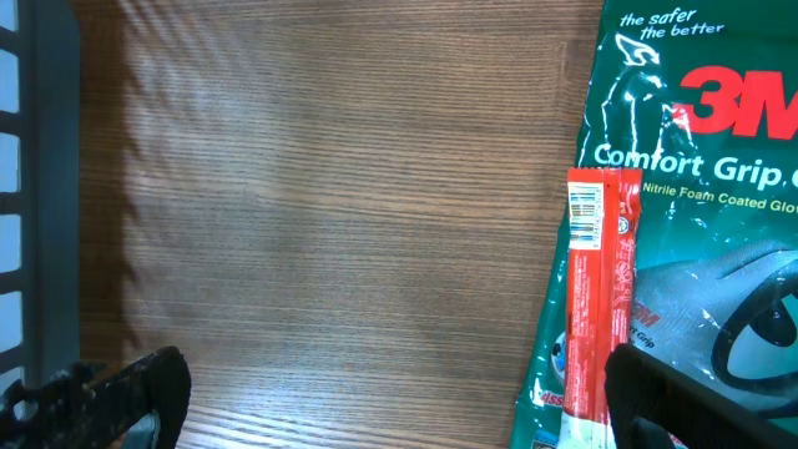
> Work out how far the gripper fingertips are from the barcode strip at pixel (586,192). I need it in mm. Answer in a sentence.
The gap is 142 mm.
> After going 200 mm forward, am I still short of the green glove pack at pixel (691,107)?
No.
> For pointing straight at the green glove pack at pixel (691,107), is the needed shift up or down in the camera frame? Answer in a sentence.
Shift up.
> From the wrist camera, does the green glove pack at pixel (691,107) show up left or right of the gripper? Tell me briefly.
My answer: right.
